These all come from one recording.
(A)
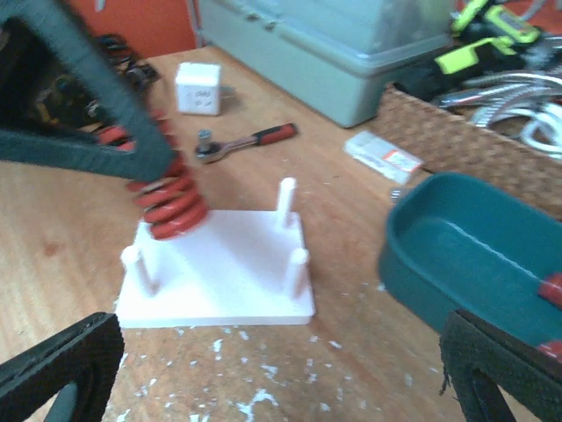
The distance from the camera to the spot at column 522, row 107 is 423mm.
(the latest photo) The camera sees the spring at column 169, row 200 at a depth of 141mm.
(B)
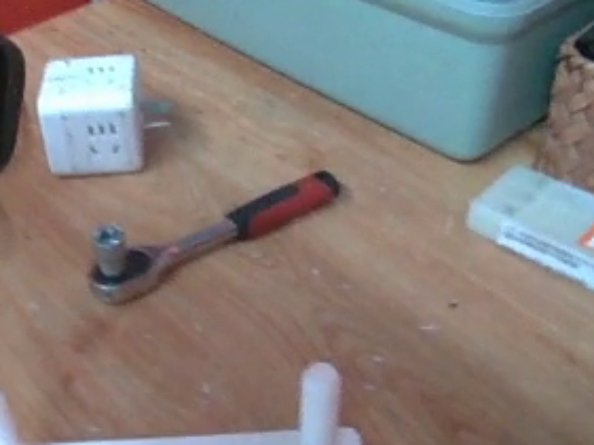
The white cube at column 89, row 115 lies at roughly 466mm from the camera.
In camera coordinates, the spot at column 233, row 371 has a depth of 386mm.
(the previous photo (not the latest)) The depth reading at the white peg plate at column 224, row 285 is 294mm.
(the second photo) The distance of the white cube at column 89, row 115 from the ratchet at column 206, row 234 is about 102mm.
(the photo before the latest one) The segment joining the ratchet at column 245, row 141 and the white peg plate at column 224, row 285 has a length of 223mm.
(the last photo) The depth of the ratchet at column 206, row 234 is 443mm.
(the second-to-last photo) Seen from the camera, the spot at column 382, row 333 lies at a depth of 296mm.
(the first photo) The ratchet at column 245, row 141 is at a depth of 453mm.
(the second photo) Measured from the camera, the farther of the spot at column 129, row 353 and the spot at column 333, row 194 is the spot at column 333, row 194.
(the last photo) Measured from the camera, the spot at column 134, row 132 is 478mm away.
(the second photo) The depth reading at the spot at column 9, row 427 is 293mm.
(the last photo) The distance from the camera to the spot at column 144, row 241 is 456mm.
